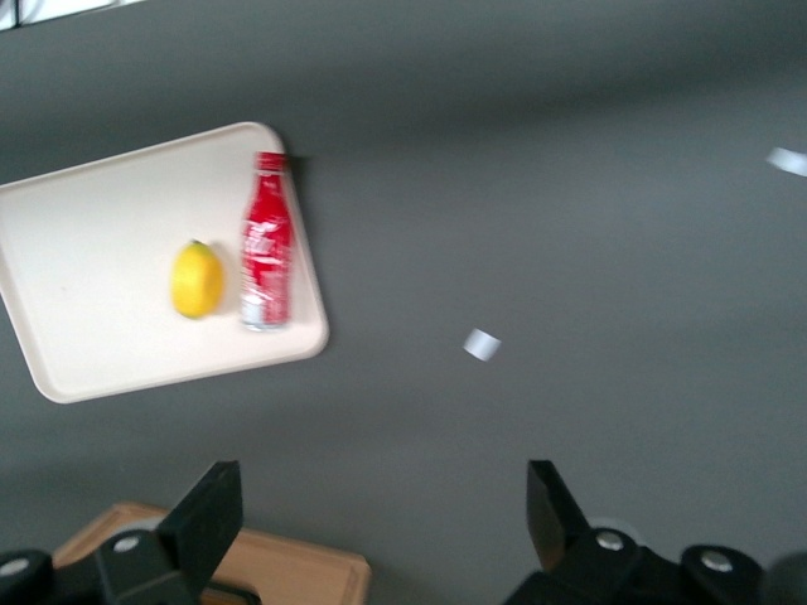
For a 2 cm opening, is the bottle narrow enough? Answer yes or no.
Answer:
No
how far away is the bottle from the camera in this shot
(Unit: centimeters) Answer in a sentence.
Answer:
The z-distance from the camera to the bottle is 50.5 cm.
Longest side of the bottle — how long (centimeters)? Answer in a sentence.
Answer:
Lengthwise, the bottle comes in at around 18.9 cm.
